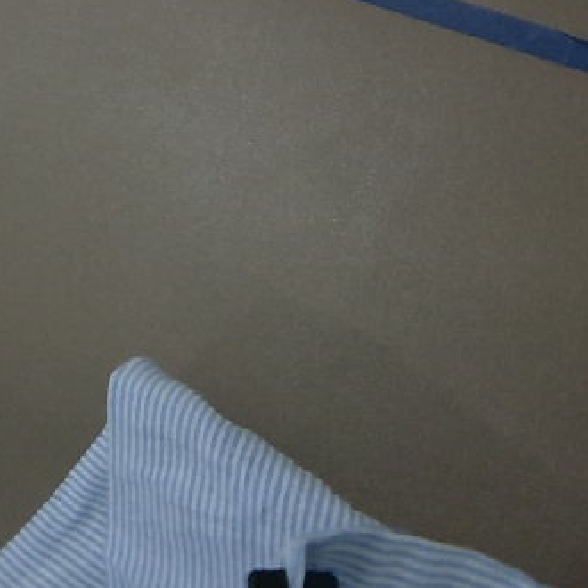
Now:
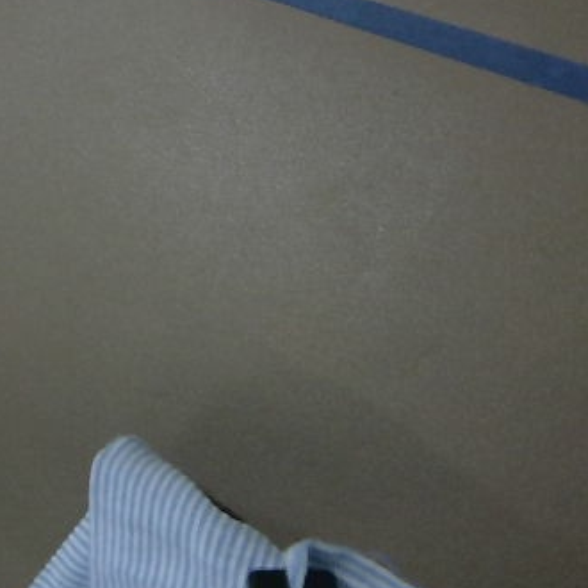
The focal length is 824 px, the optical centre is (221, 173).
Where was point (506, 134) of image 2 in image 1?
[485, 92]
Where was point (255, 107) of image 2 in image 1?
[257, 70]
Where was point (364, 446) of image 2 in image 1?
[353, 369]
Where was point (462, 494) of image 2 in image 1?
[440, 408]
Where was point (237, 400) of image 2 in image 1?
[239, 331]
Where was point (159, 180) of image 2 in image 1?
[168, 137]
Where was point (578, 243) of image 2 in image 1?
[546, 187]
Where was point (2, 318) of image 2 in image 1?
[22, 263]
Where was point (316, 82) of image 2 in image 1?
[313, 47]
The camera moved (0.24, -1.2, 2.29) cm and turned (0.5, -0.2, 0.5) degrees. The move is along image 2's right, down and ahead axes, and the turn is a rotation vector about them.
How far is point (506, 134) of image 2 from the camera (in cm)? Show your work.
In image 1: (485, 92)
Lens distortion: small
With the camera's turn undone = (485, 92) rotated by (-0.5, 0.2, -0.5) degrees = (487, 97)
Parallax in y = 97 − 134 = -37 px
Pixels from centre = 97 − 173 = -76 px
Depth = (focal length × move down − pixels from centre × move ahead) ÷ parallax = (824 × (-1.2) − (-76) × 2.29) ÷ (-37) = (-988.8 − (-174.04)) ÷ (-37) = -814.76 ÷ (-37) = 22.0 cm
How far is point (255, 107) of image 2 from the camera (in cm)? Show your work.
In image 1: (257, 70)
Lens distortion: small
With the camera's turn undone = (257, 70) rotated by (-0.5, 0.2, -0.5) degrees = (259, 77)
Parallax in y = 77 − 107 = -30 px
Pixels from centre = 77 − 173 = -96 px
Depth = (focal length × move down − pixels from centre × move ahead) ÷ parallax = (824 × (-1.2) − (-96) × 2.29) ÷ (-30) = (-988.8 − (-219.84)) ÷ (-30) = -768.96 ÷ (-30) = 25.6 cm
